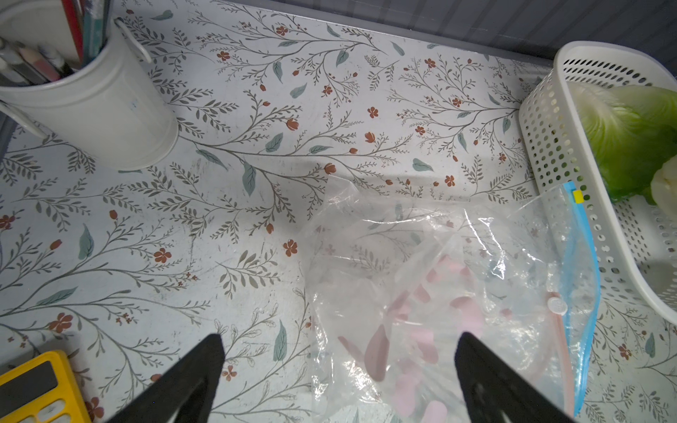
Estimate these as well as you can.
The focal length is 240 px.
[INFO] gripper tip distance to the white basket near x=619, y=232: 34.3 centimeters.
